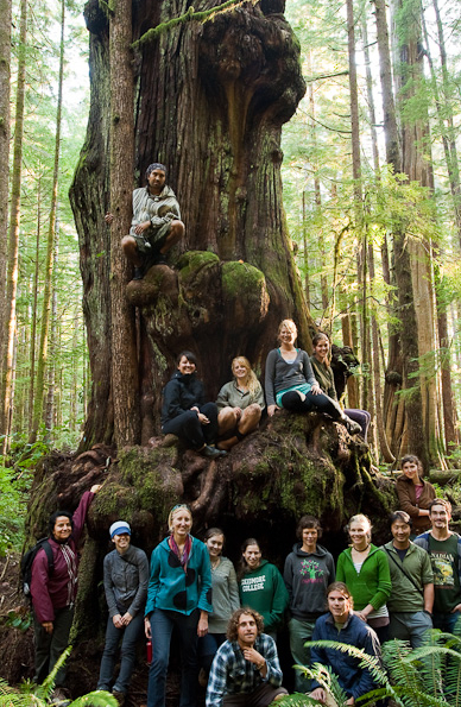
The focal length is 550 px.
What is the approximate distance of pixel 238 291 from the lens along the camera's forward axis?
6682mm

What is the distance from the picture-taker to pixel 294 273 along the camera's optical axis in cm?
802

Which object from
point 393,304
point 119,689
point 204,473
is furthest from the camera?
point 393,304

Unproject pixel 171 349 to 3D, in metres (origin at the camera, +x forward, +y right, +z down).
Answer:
(6.85, -0.73, -0.04)

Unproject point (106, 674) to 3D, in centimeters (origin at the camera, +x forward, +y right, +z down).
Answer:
(494, -111, 286)

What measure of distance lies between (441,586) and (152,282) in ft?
14.6

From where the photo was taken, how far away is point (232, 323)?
6935 millimetres

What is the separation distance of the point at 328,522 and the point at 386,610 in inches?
49.0

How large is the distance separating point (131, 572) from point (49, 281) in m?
8.92

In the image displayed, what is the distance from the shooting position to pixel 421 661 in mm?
3587

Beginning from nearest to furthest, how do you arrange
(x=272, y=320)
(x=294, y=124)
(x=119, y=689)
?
(x=119, y=689) < (x=272, y=320) < (x=294, y=124)

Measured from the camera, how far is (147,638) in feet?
16.6

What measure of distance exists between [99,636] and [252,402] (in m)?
2.98

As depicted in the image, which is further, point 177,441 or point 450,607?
point 177,441

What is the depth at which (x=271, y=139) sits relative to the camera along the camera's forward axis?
26.9 feet

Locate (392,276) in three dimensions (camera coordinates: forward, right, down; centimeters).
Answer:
(1480, 437, -208)

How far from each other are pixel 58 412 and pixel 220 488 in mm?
20485

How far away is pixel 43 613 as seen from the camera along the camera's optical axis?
16.5ft

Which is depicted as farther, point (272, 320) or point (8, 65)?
point (8, 65)

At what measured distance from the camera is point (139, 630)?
5.08 m

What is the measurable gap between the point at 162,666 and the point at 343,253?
8990mm

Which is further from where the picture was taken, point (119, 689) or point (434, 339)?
point (434, 339)

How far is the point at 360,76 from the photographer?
2204 centimetres
